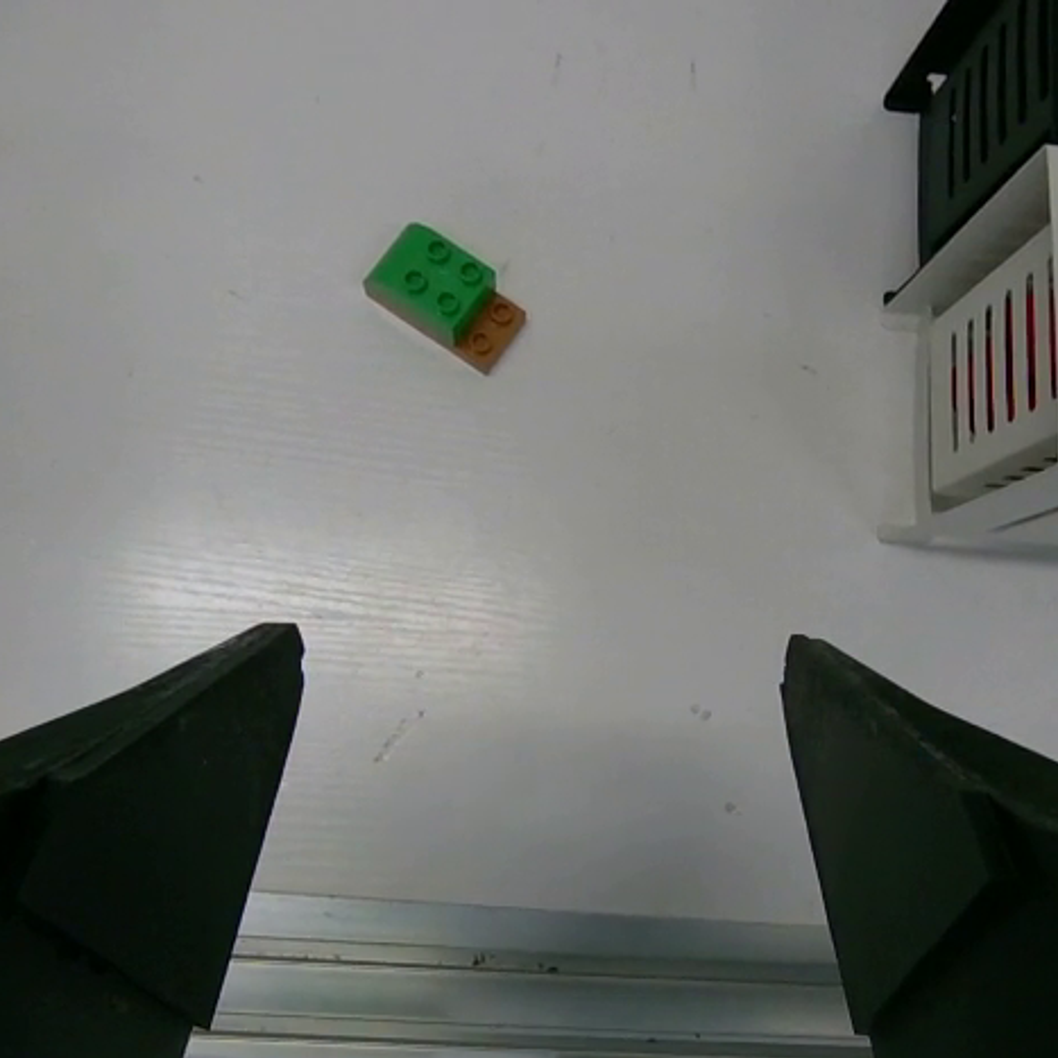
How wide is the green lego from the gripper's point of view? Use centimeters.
about 4.5 centimeters

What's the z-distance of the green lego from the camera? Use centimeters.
about 35.9 centimeters

